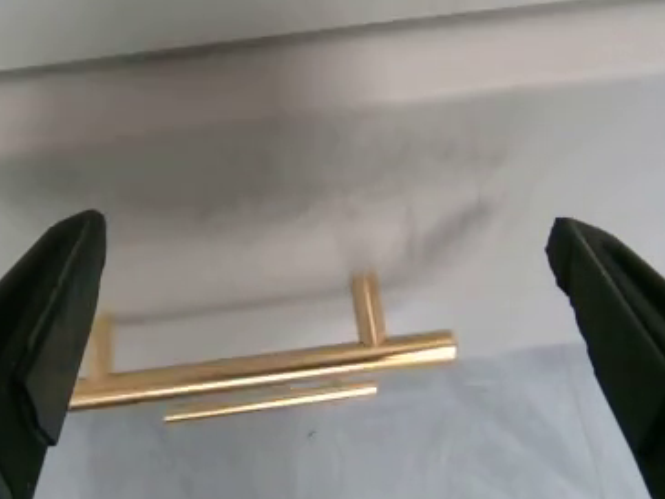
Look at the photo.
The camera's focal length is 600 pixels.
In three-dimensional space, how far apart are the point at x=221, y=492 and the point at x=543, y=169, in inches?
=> approx 21.1 inches
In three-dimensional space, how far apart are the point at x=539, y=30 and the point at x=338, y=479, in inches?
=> approx 22.2 inches
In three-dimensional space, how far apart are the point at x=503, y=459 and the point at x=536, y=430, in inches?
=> approx 1.9 inches
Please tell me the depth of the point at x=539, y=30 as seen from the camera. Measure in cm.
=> About 14.5 centimetres.
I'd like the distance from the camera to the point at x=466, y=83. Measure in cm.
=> About 14.5 centimetres.
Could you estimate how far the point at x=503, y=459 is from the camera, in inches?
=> That's 25.1 inches.
